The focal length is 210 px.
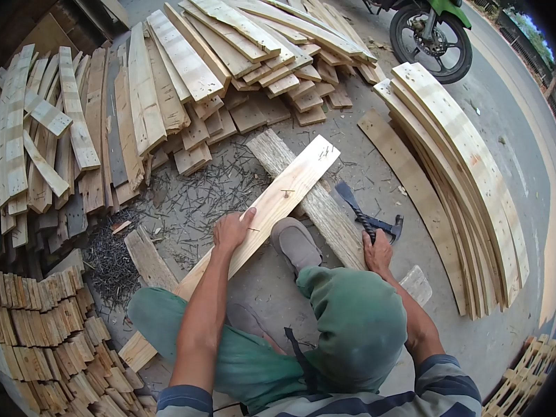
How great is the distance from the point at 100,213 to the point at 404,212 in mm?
1143

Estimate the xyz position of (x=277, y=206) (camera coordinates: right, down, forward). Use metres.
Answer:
(-0.001, -0.006, 0.572)

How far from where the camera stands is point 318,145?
0.609 meters

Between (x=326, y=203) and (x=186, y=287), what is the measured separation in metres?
0.456

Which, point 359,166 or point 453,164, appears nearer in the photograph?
point 453,164

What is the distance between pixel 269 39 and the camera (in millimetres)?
523

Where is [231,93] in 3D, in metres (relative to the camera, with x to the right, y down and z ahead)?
(-0.156, -0.400, 0.657)

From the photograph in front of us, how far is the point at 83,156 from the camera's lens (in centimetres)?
50.9

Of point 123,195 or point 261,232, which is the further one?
point 123,195

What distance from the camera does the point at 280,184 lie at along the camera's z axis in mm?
583

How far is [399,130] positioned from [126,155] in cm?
105.4

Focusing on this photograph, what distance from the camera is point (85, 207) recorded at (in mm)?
522

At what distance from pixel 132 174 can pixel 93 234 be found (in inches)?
12.85

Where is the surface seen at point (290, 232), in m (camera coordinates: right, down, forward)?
(0.032, 0.062, 0.541)

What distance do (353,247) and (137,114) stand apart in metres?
0.823

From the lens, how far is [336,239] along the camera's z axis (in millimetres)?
583

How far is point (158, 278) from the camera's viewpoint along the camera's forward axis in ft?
1.740

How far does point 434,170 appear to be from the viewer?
0.608 metres

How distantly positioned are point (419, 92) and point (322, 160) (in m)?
0.418

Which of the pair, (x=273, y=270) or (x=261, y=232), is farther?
(x=273, y=270)

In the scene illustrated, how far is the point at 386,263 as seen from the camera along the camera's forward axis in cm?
52.9
